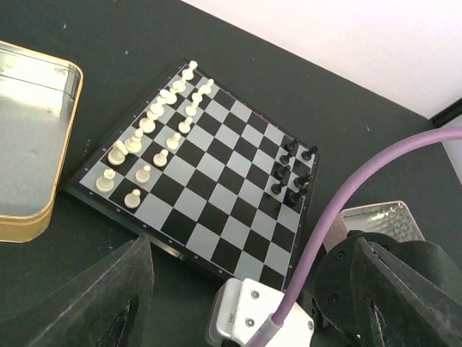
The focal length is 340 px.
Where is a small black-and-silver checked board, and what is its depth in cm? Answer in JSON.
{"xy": [209, 208], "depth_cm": 40.4}
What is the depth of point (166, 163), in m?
0.408
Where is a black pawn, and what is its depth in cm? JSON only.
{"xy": [306, 155], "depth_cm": 54.2}
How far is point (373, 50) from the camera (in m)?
0.787
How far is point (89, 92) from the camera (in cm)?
42.4
